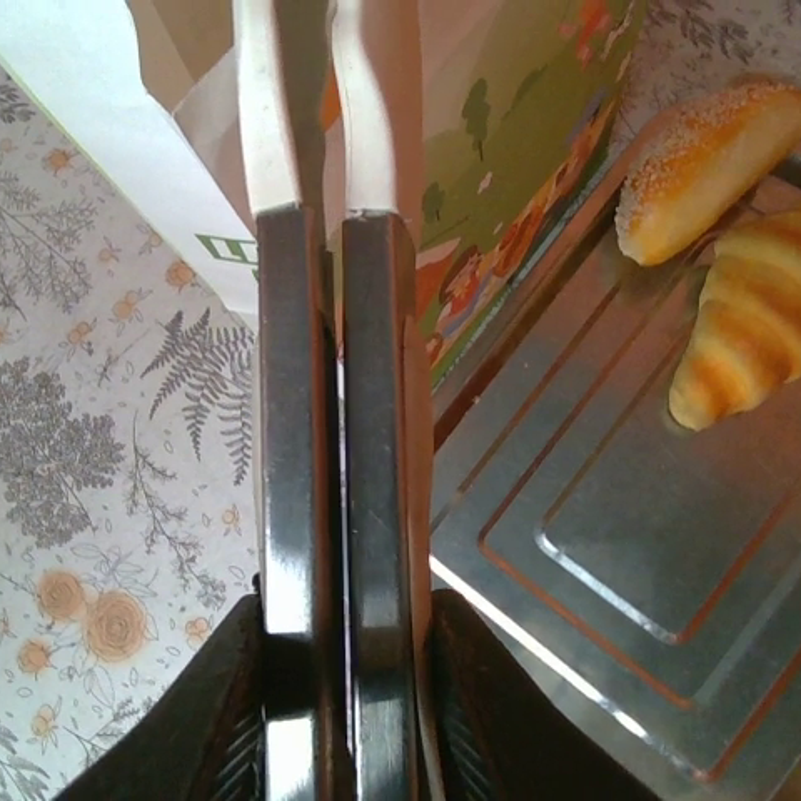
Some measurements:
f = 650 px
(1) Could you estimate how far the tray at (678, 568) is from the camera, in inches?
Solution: 13in.
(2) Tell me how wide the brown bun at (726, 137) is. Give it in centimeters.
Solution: 5cm.
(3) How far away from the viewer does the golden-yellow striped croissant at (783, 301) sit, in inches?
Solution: 12in.
